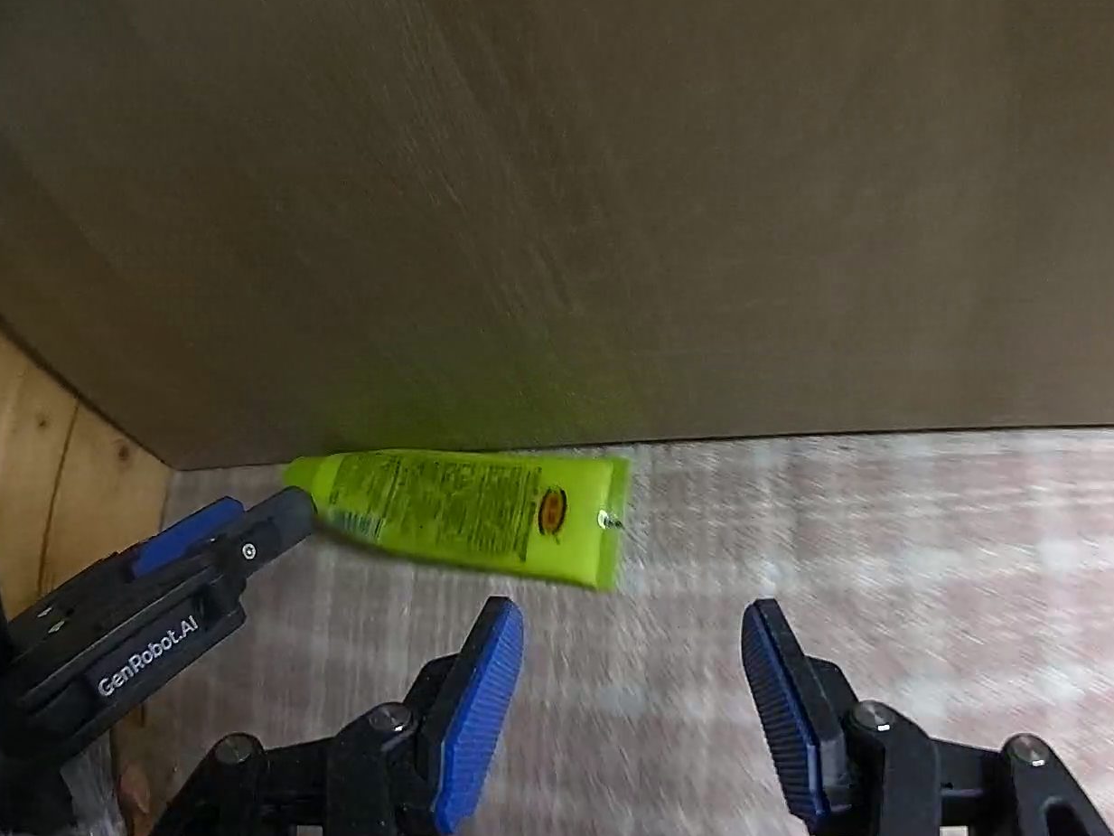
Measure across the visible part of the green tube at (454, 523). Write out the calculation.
Actual size ~ 4.2 cm
Edge pixels: (453, 567), (457, 452)
Size in pixels = sqrt((457 - 453)**2 + (567 - 452)**2) = 115 px
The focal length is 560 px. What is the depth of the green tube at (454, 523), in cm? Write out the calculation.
Depth = focal length * actual size / size in pixels = 560 * 4.2 / 115 = 20.5 cm
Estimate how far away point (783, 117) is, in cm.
9.1
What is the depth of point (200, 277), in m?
0.131
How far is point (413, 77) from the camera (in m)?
0.087
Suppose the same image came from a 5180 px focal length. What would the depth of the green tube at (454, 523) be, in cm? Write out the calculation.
Depth = focal length * actual size / size in pixels = 5180 * 4.2 / 115 = 189.2 cm
